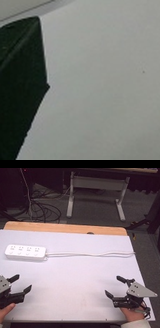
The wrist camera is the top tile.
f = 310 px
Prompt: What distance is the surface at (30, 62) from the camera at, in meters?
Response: Its depth is about 0.098 m.

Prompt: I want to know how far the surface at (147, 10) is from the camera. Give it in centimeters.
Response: Its depth is about 24.6 cm.

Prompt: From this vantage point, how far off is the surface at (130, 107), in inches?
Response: 7.5 in.

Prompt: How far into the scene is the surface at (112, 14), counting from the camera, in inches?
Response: It's about 9.8 in away.

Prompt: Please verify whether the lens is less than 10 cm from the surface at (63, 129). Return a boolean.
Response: false

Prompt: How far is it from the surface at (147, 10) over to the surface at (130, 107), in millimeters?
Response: About 96 mm apart.

